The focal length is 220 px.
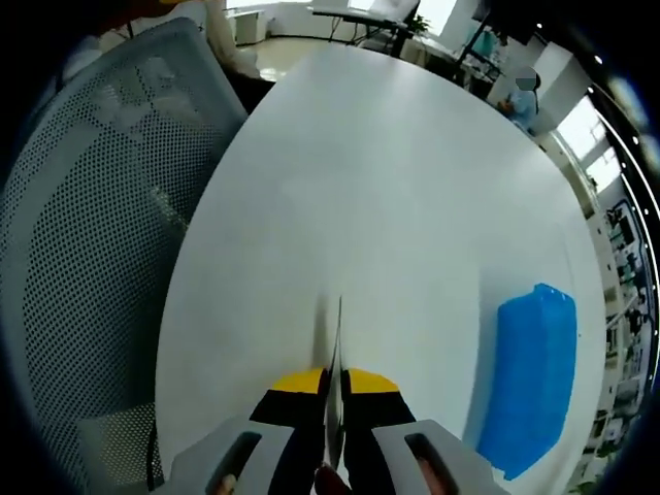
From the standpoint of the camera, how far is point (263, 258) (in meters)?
0.14

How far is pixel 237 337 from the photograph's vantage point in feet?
0.39

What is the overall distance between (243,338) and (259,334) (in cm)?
1.0

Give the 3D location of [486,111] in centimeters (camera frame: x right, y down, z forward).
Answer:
(39.9, -39.2, 35.8)

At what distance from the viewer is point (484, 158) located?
24.2cm

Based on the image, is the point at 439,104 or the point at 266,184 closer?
the point at 266,184

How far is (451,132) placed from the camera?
0.24 meters

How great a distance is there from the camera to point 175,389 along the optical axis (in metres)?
0.10

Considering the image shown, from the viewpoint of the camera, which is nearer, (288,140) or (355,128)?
(288,140)

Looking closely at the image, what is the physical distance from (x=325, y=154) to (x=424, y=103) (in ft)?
0.80

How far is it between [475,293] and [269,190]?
0.623 ft

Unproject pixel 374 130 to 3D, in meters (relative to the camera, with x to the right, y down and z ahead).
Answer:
(0.046, -0.143, 0.203)

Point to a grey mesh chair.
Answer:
(94, 206)

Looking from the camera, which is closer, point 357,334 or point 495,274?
point 357,334

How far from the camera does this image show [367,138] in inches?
7.69

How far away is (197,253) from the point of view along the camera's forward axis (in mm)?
129

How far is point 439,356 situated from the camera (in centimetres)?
13.5

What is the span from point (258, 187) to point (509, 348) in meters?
0.24
